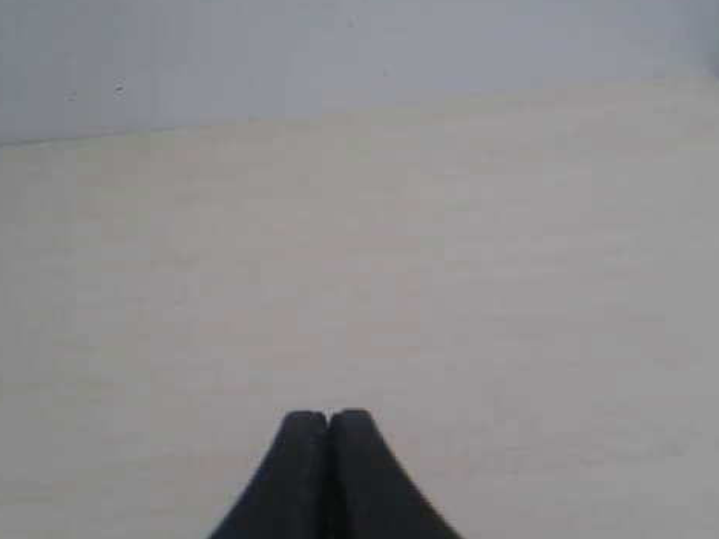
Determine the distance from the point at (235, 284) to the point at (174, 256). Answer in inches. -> From the point at (235, 284) to the point at (174, 256) it is 2.3 inches.
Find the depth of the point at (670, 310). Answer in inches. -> From the look of it, the point at (670, 310) is 17.5 inches from the camera.
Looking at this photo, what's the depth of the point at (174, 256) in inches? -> The depth of the point at (174, 256) is 20.2 inches.
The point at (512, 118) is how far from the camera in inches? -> The z-distance from the camera to the point at (512, 118) is 26.9 inches.
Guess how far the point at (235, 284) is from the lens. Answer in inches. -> The camera depth at the point at (235, 284) is 19.0 inches.
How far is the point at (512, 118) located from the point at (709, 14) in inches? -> The 3D distance between the point at (512, 118) and the point at (709, 14) comes to 8.2 inches.
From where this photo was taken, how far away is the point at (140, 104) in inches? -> Along the camera's viewing axis, the point at (140, 104) is 27.4 inches out.
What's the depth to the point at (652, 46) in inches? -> The z-distance from the camera to the point at (652, 46) is 28.5 inches.
